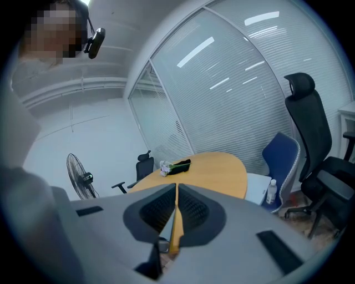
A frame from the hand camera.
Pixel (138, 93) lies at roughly 1478mm from the camera.
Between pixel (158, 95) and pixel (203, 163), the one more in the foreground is pixel (203, 163).
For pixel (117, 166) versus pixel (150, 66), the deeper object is pixel (117, 166).
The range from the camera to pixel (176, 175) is 665mm.
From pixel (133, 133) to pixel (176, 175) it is 1626mm.
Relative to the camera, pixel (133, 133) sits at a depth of 1818mm.
